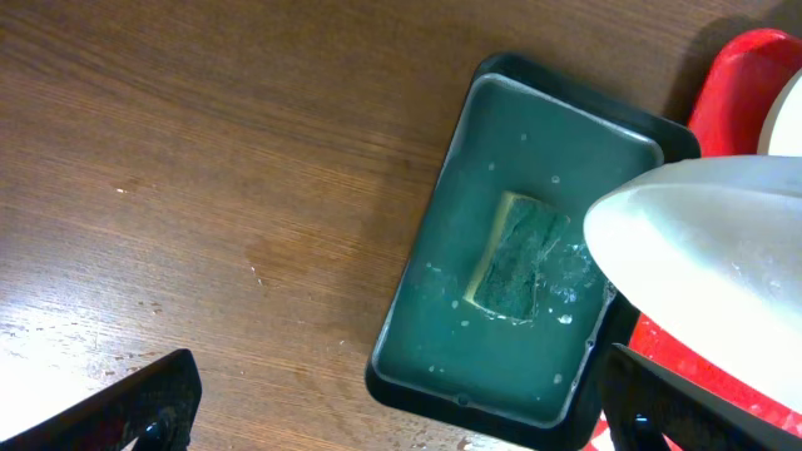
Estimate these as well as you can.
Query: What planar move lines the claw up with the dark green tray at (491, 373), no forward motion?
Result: right: 0.075 meters, then down: 0.189 meters
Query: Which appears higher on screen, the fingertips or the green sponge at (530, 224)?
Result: the green sponge at (530, 224)
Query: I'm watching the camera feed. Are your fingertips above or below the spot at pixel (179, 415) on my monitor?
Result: above
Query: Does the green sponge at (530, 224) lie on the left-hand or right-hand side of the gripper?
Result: right
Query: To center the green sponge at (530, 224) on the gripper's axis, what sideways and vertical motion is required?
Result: right: 0.104 meters, then down: 0.072 meters
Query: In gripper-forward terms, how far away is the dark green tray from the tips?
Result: 0.181 meters
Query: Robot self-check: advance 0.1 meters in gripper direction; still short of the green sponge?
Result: yes
